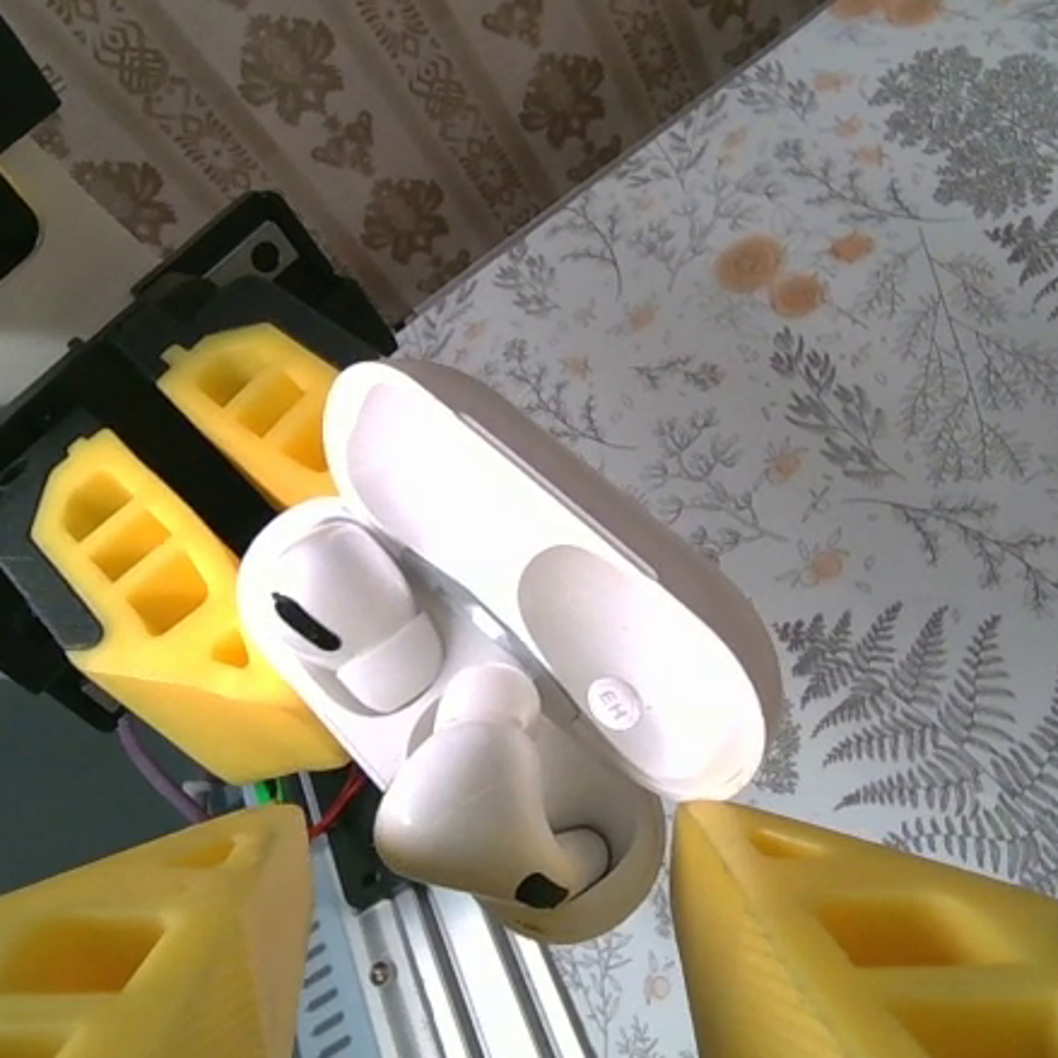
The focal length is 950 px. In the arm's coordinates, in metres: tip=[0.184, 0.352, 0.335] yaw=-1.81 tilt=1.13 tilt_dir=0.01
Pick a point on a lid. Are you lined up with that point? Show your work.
Lid: at (661, 656)
Spot straight below the gripper: (491, 844)
Error right in the picture ≈ 0.022 m
Error up in the picture ≈ 0.012 m
Picture right, in the arm's axes = (cos(yaw), sin(yaw)) = (cos(-1.81), sin(-1.81)) = (-0.237, -0.972)
Picture up, in the arm's axes = (-sin(yaw), cos(yaw)) = (0.972, -0.237)
Move = error right * picture right + error up * picture up = 0.022 * (-0.237, -0.972) + 0.012 * (0.972, -0.237) = (0.006, -0.024) m
New position = tip + move = (0.184, 0.352) + (0.006, -0.024) = (0.190, 0.328) m
Length of the move = sqrt(0.006^2 + (-0.024)^2) = 0.025 m
Lined up (within 0.02 m)? 0.025 >= 0.02, so no
